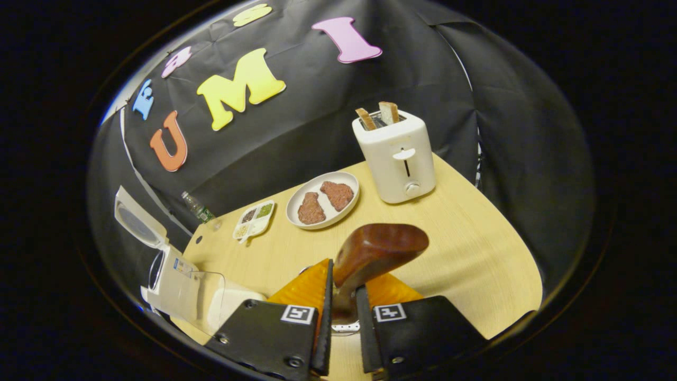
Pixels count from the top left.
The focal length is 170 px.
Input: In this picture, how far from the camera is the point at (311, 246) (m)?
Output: around 0.342 m
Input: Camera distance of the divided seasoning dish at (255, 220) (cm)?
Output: around 50.1 cm
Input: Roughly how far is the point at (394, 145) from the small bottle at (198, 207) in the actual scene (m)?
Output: around 0.737 m
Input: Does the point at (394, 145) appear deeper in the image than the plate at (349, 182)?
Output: no
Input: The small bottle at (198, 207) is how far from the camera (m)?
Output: around 0.517 m
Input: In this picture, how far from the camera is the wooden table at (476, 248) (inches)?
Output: around 7.1 in
